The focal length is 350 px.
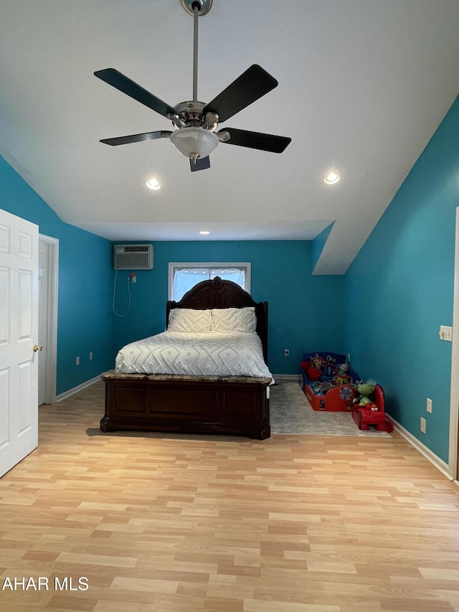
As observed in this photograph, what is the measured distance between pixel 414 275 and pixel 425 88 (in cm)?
140

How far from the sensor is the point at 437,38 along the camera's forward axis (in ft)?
7.07

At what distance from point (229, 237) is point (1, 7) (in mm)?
3603

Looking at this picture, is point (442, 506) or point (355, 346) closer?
point (442, 506)

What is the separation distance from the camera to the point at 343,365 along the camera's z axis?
16.2 ft

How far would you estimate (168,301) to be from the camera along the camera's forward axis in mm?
5320

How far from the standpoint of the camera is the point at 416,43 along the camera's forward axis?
86.0 inches

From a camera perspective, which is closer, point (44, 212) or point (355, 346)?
point (44, 212)

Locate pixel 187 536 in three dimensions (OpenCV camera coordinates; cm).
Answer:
(-22, 119, 180)

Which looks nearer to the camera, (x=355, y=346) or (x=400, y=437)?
(x=400, y=437)

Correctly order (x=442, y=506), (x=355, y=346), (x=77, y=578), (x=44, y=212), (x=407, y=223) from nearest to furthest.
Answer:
1. (x=77, y=578)
2. (x=442, y=506)
3. (x=407, y=223)
4. (x=44, y=212)
5. (x=355, y=346)

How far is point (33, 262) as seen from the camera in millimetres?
2781

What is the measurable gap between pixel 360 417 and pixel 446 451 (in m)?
0.94

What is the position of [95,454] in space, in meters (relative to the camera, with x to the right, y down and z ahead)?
(-1.06, 1.18, 2.77)

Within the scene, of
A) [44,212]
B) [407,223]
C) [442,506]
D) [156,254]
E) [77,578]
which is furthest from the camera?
[156,254]

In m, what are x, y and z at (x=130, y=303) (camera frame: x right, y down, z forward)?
(-1.63, -0.04, 5.75)

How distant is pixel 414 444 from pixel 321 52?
3.05 metres

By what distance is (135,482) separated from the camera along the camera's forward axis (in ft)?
7.70

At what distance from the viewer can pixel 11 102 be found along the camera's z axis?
265 cm

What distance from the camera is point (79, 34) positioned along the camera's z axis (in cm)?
217

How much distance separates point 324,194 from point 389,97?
1.09 meters

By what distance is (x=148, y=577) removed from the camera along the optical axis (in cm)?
154

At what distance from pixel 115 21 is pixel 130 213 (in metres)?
2.07
